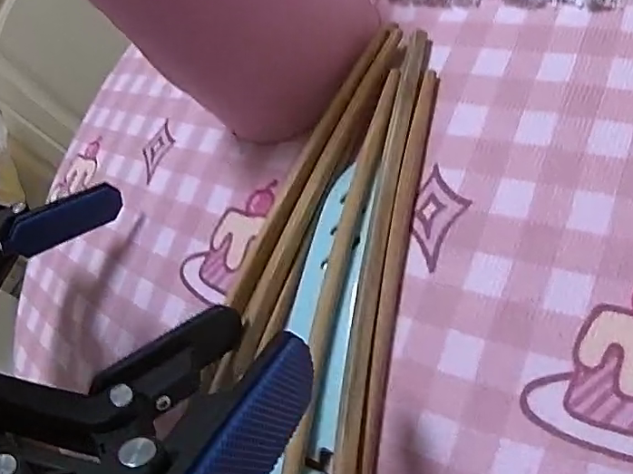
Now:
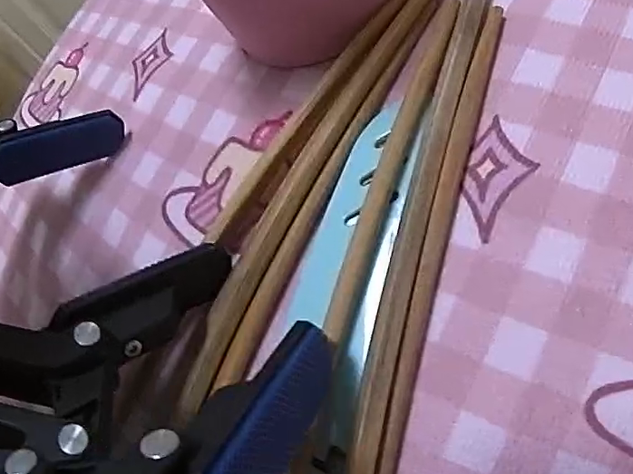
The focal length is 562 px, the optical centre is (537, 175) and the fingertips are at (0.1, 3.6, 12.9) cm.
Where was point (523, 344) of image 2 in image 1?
[467, 352]
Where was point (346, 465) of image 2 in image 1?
[334, 465]
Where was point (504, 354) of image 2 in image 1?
[452, 362]
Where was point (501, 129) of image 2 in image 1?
[439, 175]
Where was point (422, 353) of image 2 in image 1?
[388, 368]
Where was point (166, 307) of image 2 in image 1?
[186, 365]
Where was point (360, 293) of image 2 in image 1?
[333, 325]
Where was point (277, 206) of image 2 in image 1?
[274, 264]
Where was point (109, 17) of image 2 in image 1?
[117, 111]
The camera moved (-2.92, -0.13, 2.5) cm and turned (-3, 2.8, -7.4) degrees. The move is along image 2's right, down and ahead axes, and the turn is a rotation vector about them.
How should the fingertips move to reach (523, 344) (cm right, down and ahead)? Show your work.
In image 1: (467, 352)
Lens distortion: small
With the camera's turn undone = (467, 352) rotated by (3, -2.8, 7.4) degrees = (420, 309)
Parallax in x = 420 - 523 = -103 px
Pixels from centre = 420 - 537 = -117 px
Depth = (focal length * move right - pixels from centre * move ahead) / parallax = (562 * (-2.92) - (-117) * 2.5) / (-103) = (-1641.04 - (-292.5)) / (-103) = -1348.54 / (-103) = 13.1 cm
Right of the camera ≈ -0.4 cm
Down from the camera ≈ 4.1 cm
From the fingertips = (right, down, depth) - fingertips = (-0.4, 4.1, 13.1) - (0.1, 3.6, 12.9) = (-0.5, 0.5, 0.2) cm
Between the fingers? yes
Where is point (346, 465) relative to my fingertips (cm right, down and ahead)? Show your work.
In image 1: (334, 465)
Lens distortion: too large to triangulate
Depth ≈ 11.1 cm
Right of the camera ≈ -4.4 cm
Down from the camera ≈ 6.7 cm
From the fingertips = (right, down, depth) - fingertips = (-4.4, 6.7, 11.1) - (0.1, 3.6, 12.9) = (-4.5, 3.1, -1.8) cm
Between the fingers? no
